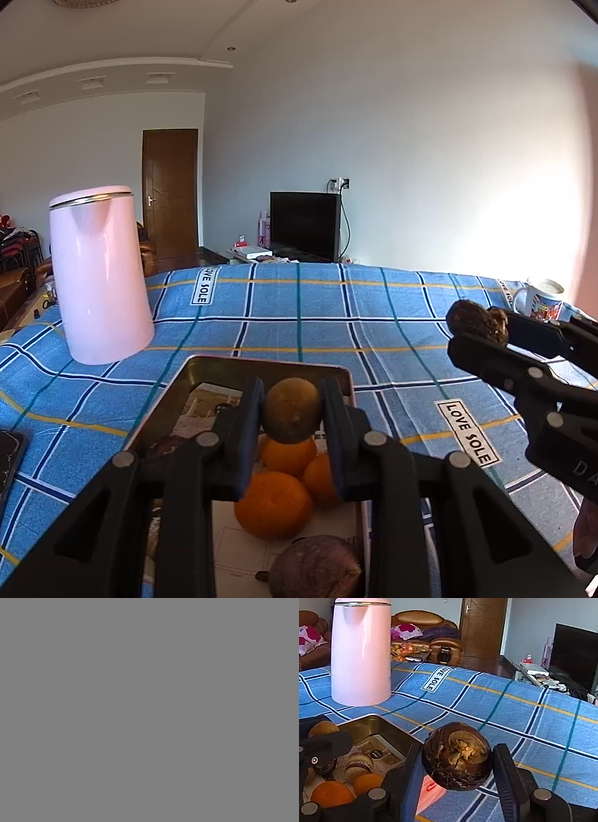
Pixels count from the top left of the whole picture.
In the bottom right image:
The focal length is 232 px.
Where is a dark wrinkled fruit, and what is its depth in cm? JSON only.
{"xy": [457, 756], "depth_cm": 10.3}
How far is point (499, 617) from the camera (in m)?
4.345
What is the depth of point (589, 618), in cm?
172.2
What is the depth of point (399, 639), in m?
3.378
